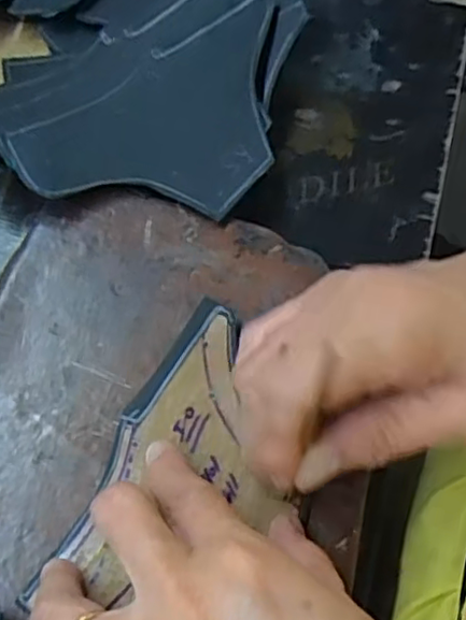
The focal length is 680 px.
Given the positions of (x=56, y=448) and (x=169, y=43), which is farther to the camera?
(x=169, y=43)

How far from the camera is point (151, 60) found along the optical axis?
34.5 centimetres

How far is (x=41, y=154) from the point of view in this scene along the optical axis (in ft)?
1.035

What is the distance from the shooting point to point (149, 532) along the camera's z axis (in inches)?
7.66

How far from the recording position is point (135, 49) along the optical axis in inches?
13.65

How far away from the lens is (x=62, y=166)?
0.316 metres

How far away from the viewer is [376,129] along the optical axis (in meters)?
0.379

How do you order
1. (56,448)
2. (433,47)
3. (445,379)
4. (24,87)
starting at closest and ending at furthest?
(445,379) < (56,448) < (24,87) < (433,47)

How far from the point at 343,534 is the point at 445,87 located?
24.9 cm

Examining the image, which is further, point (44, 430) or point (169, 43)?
point (169, 43)

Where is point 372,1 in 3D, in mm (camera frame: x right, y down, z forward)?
(74, -164, 417)

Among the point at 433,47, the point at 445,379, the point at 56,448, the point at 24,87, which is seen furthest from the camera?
the point at 433,47

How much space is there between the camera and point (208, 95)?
1.124 ft

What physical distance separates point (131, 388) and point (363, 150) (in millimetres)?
178

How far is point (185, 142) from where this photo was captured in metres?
0.333

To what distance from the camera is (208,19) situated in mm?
351

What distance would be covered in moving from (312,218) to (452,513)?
155 millimetres

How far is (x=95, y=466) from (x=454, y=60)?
0.290 meters

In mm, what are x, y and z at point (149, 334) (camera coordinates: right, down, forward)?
(-37, 12, 296)

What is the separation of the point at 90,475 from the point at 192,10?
8.95 inches

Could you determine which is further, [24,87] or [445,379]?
[24,87]

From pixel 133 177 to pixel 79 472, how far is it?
138 millimetres

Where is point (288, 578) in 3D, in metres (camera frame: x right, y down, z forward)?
(0.016, 0.075, 0.183)
